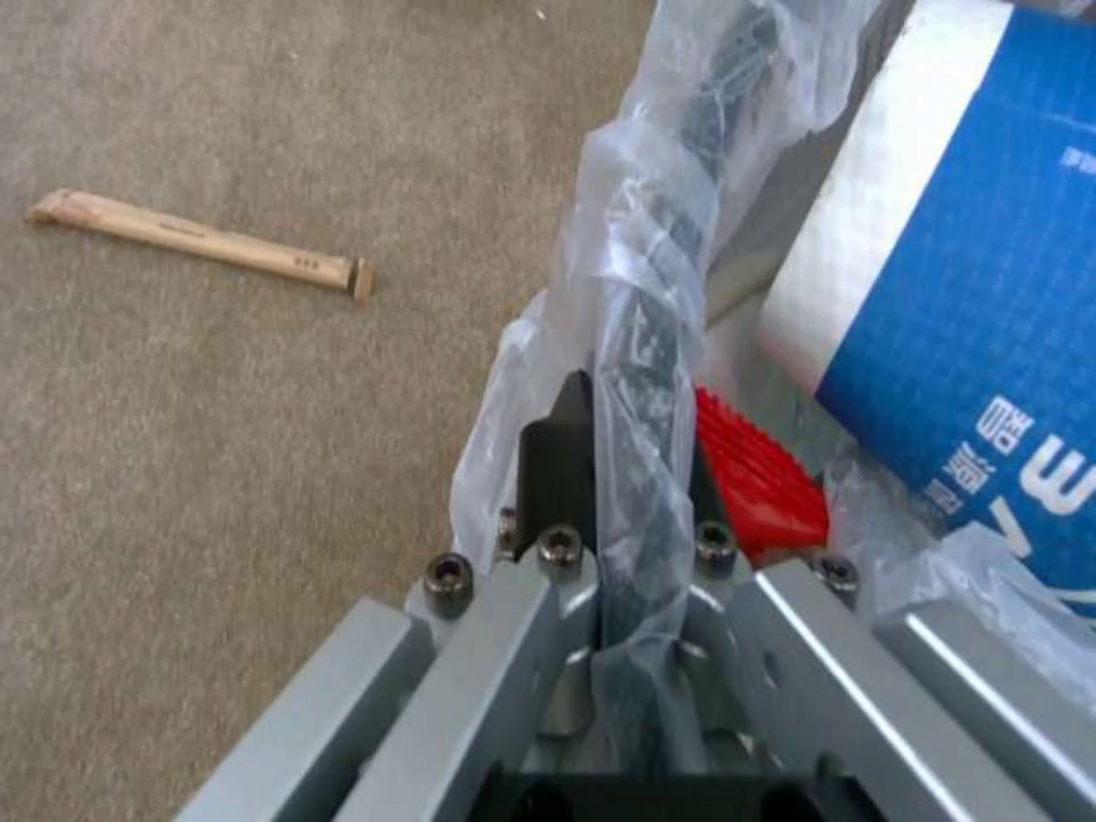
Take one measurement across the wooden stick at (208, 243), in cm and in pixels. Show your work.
Actual size ≈ 25.6 cm
Endpoints: (39, 202), (373, 283)
Size in the image = √((373 − 39)² + (283 − 202)²) = 344 px
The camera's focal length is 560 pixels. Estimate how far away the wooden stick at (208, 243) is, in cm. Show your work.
Depth = focal length × actual size ÷ size in the image = 560 × 25.6 ÷ 344 = 41.7 cm
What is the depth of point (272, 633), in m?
0.349
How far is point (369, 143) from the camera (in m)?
0.509
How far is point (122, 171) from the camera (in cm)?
45.7
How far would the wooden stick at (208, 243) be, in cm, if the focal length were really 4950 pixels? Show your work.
Depth = focal length × actual size ÷ size in the image = 4950 × 25.6 ÷ 344 = 368.4 cm
